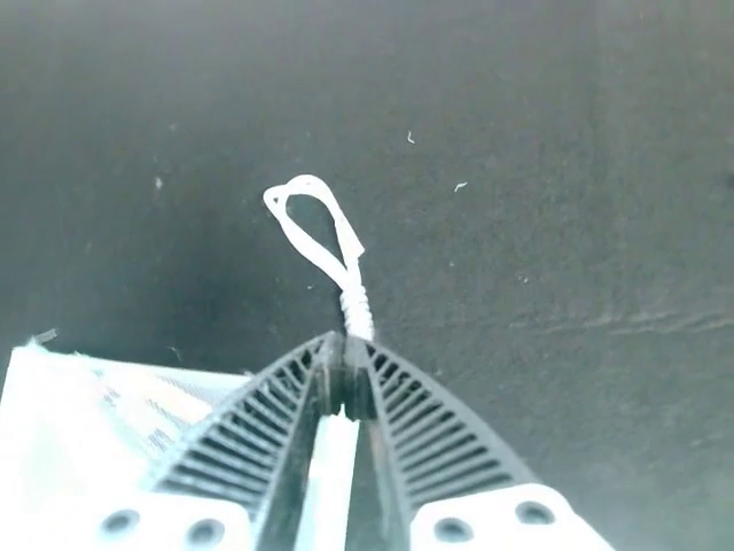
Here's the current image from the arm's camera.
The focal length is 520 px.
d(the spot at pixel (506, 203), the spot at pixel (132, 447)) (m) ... 0.269
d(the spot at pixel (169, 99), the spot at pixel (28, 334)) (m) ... 0.204
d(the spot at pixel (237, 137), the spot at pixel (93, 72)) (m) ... 0.157
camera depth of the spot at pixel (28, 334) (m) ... 0.353
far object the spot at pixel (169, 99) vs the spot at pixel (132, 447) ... spot at pixel (169, 99)
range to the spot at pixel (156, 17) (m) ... 0.449
